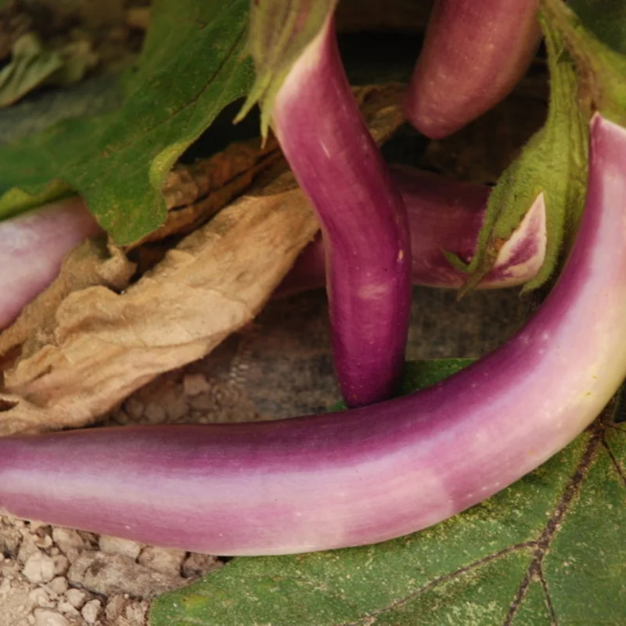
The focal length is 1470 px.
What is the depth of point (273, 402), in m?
0.737
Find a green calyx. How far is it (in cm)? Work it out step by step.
Pixel: (541, 174)
Endpoints: (466, 291), (572, 59)
Apparent size = √((572 - 466)² + (291 - 59)²) = 255 px
Physical size ≈ 10.1 cm
Distance from the camera = focal length × physical size / apparent size = 1470 × 10.1 / 255 = 58.2 cm
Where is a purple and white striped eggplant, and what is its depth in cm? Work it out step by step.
Pixel: (343, 200)
Endpoints: (289, 3), (390, 394)
Apparent size = √((390 - 289)² + (394 - 3)²) = 404 px
Physical size ≈ 15.9 cm
Distance from the camera = focal length × physical size / apparent size = 1470 × 15.9 / 404 = 57.9 cm
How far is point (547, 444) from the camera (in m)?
0.599
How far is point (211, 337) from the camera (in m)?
0.676
